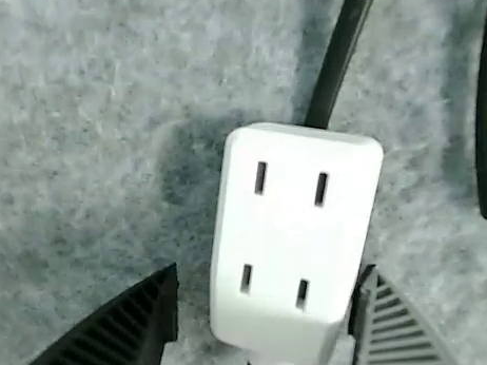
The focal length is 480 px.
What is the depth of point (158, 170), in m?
0.115
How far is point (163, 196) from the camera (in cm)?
11.8
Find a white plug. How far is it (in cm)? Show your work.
Pixel: (298, 186)
Opposite edges: (214, 240), (359, 262)
Size in the image = √((359 - 214)² + (262 - 240)²) = 147 px
Real size ≈ 2.9 cm
Distance = focal length × real size / size in the image = 480 × 2.9 / 147 = 9.5 cm
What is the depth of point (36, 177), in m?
0.118
